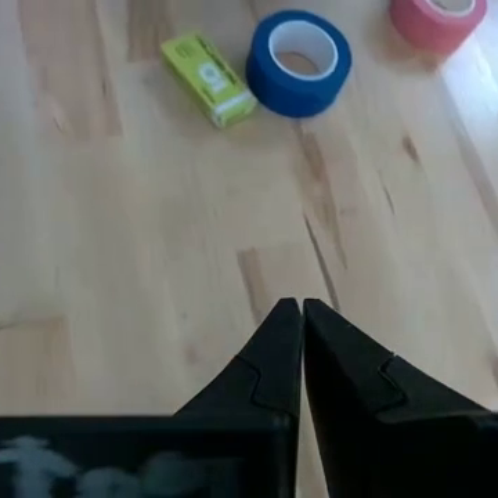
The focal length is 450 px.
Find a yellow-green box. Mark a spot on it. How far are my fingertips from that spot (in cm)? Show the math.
Where the fingertips would meet: at (311, 323), depth ≈ 10.9 cm
Yellow-green box: at (208, 78), depth ≈ 26.0 cm
Forward = object depth - fingertip depth = 26.0 - 10.9 = 15.1 cm
Right of the fingertips ≈ -4.5 cm
Down from the fingertips ≈ -11.6 cm
Straight-line distance = √(forward² + right² + down²) = √(15.1² + (-4.5)² + (-11.6)²) = 19.6 cm
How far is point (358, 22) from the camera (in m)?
0.313
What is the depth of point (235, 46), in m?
0.284
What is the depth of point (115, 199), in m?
0.236
